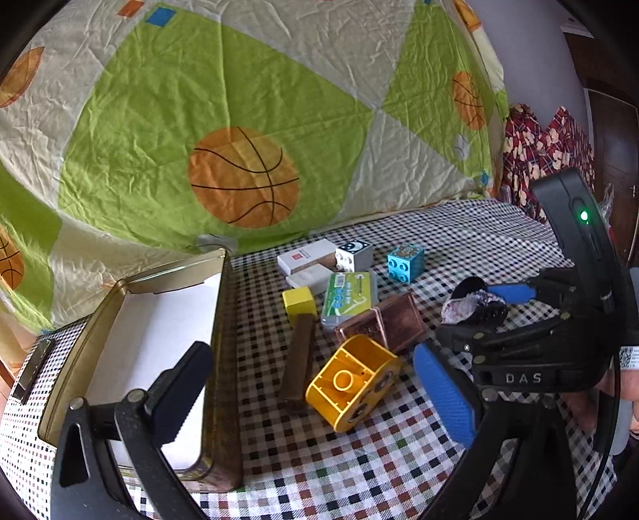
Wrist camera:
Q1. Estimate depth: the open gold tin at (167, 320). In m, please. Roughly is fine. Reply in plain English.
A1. Estimated at 0.27 m.

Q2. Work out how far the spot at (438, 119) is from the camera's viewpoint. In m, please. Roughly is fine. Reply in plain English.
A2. Somewhere near 0.38 m.

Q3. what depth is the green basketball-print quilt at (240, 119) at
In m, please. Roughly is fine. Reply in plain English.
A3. 0.27 m.

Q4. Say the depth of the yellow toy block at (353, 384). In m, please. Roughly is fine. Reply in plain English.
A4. 0.13 m, roughly.

